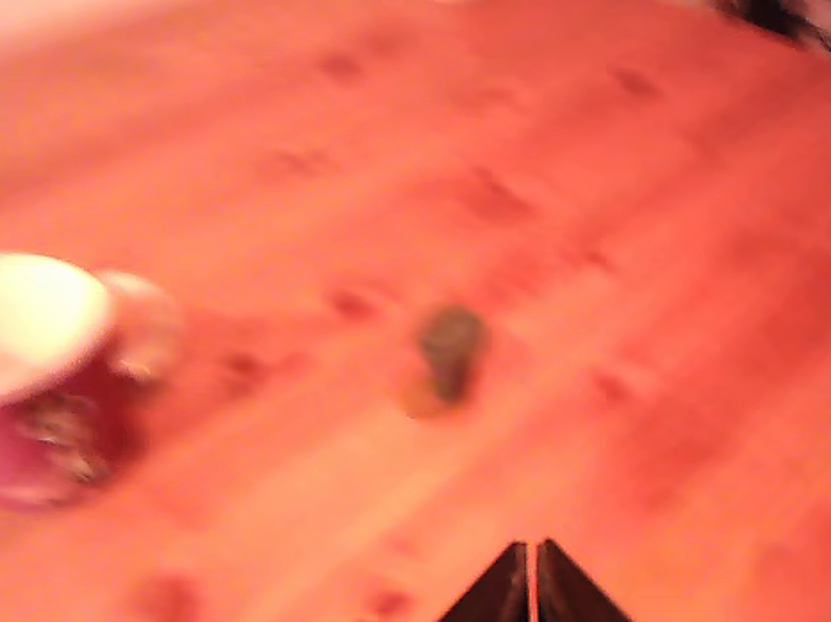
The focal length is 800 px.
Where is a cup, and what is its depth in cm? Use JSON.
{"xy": [31, 417], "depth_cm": 30.9}
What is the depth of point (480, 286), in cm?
44.3
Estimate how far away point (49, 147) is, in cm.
49.5
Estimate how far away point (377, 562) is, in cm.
32.8
